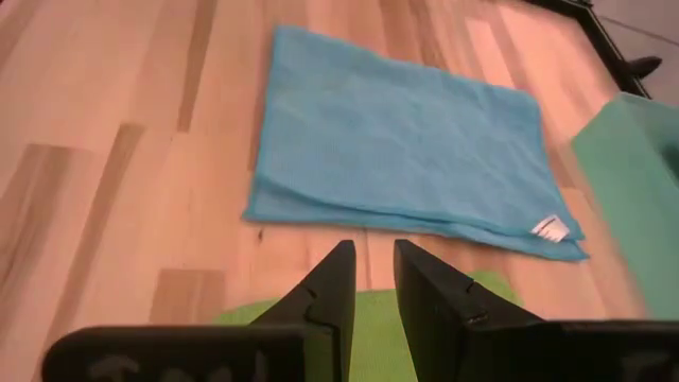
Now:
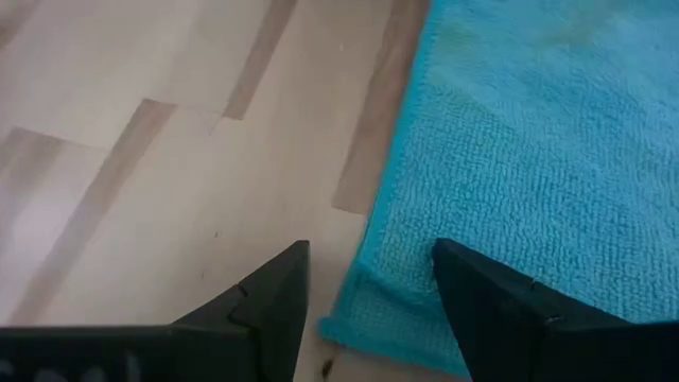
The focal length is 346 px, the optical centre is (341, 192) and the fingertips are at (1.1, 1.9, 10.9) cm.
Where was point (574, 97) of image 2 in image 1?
[342, 114]
